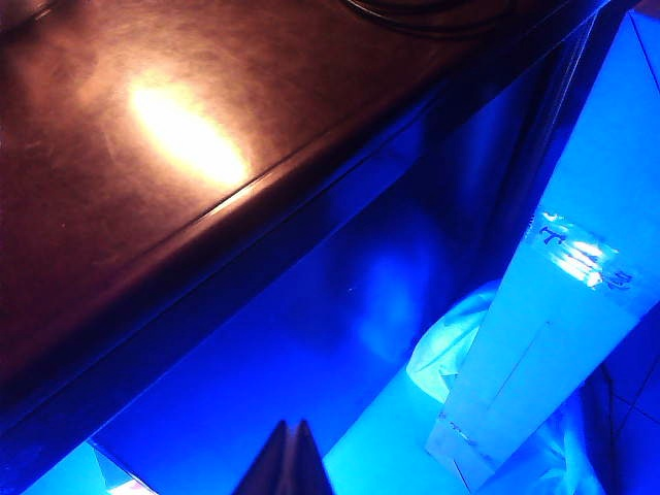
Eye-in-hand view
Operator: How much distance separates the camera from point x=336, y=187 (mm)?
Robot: 254 mm
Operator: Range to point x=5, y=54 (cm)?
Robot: 32.1 cm
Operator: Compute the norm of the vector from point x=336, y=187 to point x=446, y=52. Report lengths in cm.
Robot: 13.1 cm
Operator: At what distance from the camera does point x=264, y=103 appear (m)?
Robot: 0.274 m
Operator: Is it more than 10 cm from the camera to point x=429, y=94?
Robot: yes
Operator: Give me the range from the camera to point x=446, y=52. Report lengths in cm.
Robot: 30.9 cm
